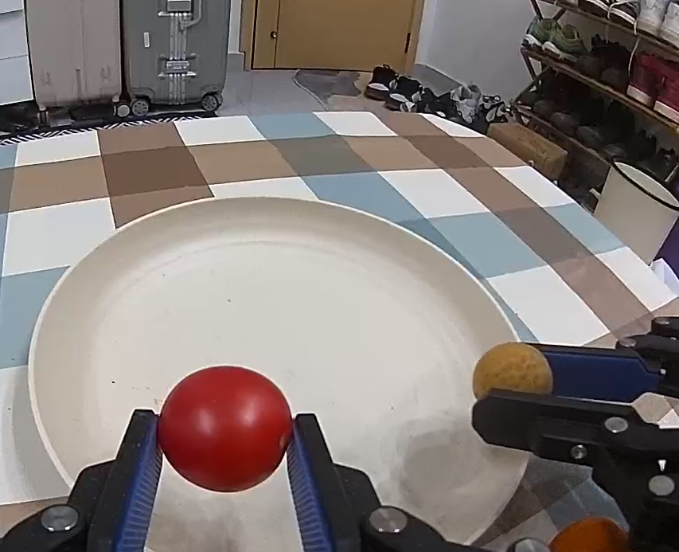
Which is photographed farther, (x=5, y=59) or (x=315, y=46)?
(x=315, y=46)

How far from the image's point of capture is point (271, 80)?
248.0 centimetres

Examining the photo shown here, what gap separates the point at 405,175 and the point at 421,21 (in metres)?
2.934

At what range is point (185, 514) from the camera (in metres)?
0.161

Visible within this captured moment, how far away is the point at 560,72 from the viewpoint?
1834 millimetres

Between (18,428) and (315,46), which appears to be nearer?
(18,428)

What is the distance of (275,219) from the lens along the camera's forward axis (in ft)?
0.979

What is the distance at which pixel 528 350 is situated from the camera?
0.181 m

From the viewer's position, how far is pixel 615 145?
159.6 centimetres

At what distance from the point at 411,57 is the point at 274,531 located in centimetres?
330.0

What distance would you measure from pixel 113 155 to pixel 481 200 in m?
0.326

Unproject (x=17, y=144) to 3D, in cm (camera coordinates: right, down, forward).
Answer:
(-28.8, -12.7, 36.8)

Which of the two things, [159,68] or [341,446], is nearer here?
[341,446]

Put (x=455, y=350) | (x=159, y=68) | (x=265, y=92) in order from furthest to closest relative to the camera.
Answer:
1. (x=265, y=92)
2. (x=159, y=68)
3. (x=455, y=350)

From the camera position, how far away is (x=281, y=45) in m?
2.579

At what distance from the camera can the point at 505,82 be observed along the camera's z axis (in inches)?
94.86

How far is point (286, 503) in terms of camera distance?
17.6 centimetres

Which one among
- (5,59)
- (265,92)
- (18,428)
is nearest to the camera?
(18,428)

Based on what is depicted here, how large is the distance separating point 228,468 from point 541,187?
0.483m

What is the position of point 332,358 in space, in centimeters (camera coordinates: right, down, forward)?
(-0.3, 4.1, 24.4)

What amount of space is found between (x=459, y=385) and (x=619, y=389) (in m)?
0.088

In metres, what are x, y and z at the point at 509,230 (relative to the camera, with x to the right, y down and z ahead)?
(0.147, -0.039, 0.400)

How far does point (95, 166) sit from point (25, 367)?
214 mm
